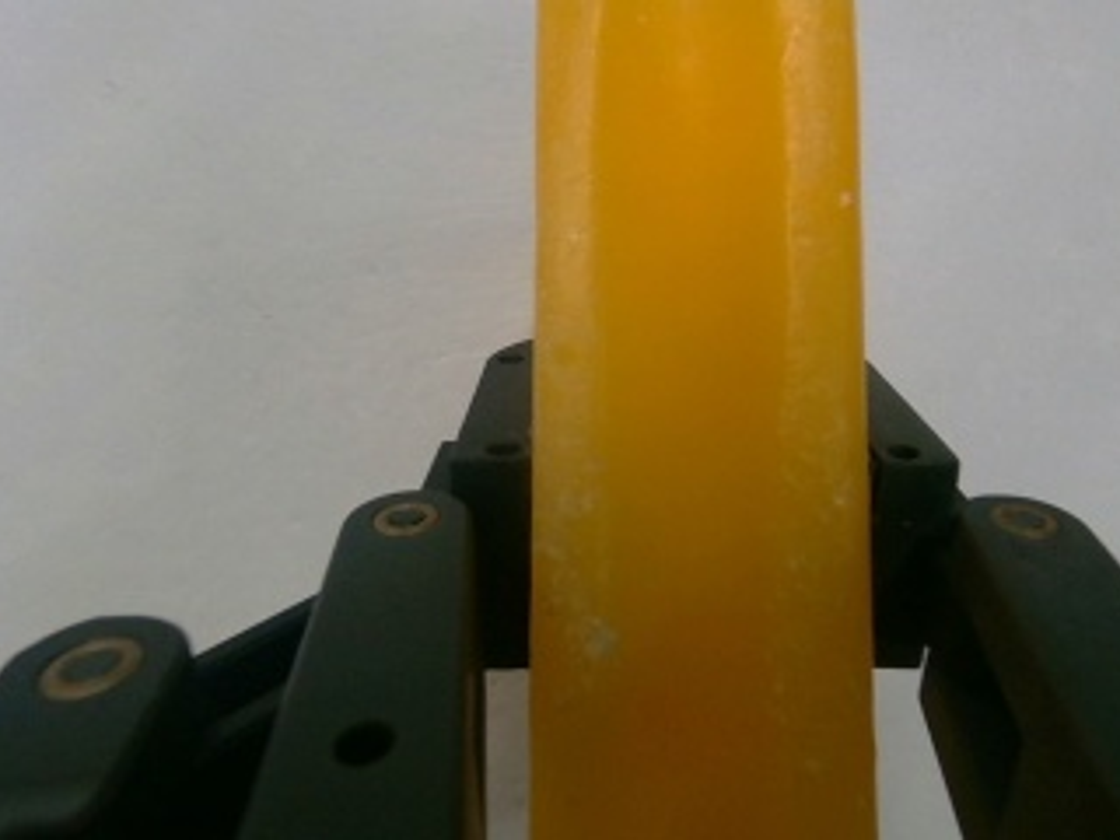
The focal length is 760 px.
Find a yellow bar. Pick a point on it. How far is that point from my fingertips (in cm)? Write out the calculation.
Where the fingertips would meet: at (656, 387), depth ≈ 10.8 cm
Yellow bar: at (701, 740), depth ≈ 7.0 cm
Forward = object depth - fingertip depth = 7.0 - 10.8 = -3.8 cm
Right of the fingertips ≈ 0.3 cm
Down from the fingertips ≈ 3.4 cm
Total distance = √(forward² + right² + down²) = √((-3.8)² + 0.3² + 3.4²) = 5.1 cm
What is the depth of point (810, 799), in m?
0.07
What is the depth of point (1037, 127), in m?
0.16
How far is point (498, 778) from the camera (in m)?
0.12
